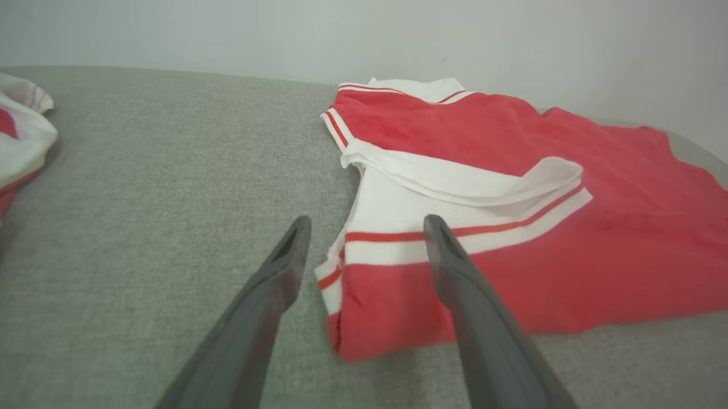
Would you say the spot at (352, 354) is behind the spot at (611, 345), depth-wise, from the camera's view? nope
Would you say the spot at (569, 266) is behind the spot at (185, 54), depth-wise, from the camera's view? nope
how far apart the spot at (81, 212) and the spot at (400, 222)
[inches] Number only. 6
